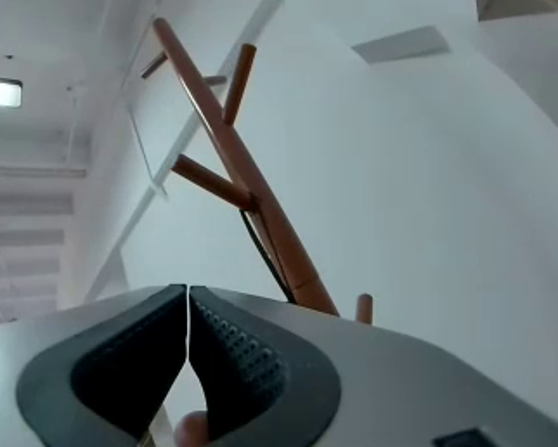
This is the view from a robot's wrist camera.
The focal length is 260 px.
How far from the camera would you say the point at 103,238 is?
210 cm
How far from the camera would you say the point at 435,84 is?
60 cm
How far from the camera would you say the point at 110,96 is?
176 cm
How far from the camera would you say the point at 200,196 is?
124 cm
